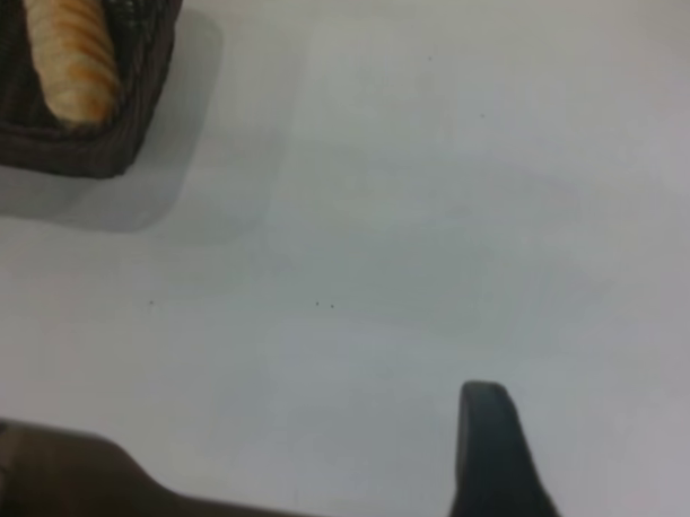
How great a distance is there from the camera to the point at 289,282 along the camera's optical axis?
17.87 inches

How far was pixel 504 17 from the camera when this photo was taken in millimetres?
560

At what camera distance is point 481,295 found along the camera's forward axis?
454 mm

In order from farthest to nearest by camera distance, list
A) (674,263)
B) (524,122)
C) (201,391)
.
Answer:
(524,122) → (674,263) → (201,391)

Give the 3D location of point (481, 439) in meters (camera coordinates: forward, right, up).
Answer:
(0.102, 0.020, -0.027)

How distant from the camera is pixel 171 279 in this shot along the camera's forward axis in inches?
17.79

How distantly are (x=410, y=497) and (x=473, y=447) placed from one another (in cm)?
31.9

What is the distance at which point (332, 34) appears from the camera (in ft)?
1.795

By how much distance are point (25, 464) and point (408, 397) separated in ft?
0.745

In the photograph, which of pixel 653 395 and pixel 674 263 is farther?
pixel 674 263

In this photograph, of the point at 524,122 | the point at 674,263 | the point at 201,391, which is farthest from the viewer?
the point at 524,122

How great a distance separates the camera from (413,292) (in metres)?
0.454

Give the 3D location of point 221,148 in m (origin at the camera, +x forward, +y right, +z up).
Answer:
(0.497, -0.089, 0.080)

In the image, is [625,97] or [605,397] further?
[625,97]

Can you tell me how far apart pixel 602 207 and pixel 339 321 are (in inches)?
8.05

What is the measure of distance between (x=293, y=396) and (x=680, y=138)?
0.342m

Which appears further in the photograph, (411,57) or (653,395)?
(411,57)

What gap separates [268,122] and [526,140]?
0.191 meters

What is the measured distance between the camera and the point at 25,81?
0.495 meters

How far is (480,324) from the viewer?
44.6cm

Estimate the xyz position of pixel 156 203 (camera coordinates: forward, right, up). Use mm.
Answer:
(476, -130, 38)

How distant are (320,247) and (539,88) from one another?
8.51 inches

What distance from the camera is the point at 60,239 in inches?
18.19
